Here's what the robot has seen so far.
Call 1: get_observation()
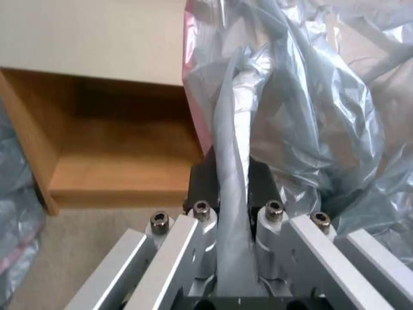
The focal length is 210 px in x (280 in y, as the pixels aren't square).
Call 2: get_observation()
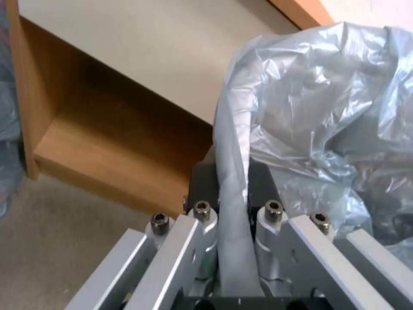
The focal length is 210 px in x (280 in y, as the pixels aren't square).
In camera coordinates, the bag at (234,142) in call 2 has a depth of 11 cm.
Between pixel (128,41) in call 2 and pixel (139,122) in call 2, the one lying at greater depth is pixel (139,122) in call 2.
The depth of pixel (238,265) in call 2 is 9 cm.
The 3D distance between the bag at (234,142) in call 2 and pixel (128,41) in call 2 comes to 20 cm.
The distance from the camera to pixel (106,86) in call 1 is 65 cm.
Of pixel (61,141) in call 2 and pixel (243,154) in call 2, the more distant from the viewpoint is pixel (61,141) in call 2.
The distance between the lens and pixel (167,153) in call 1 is 55 cm.
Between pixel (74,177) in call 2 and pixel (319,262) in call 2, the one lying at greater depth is pixel (74,177) in call 2.
